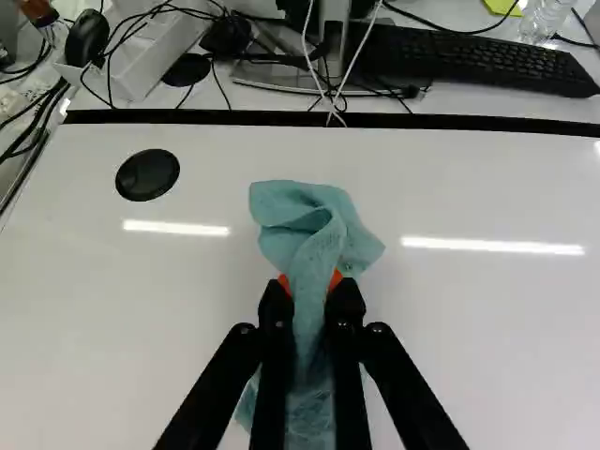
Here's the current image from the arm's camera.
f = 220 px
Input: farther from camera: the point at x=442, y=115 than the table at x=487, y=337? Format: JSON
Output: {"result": true}
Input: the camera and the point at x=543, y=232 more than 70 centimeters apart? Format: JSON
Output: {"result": false}
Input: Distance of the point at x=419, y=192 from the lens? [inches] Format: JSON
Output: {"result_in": 12.1}
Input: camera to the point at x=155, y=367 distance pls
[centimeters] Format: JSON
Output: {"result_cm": 22.2}
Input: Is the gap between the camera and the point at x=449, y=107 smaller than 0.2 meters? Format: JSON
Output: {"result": false}
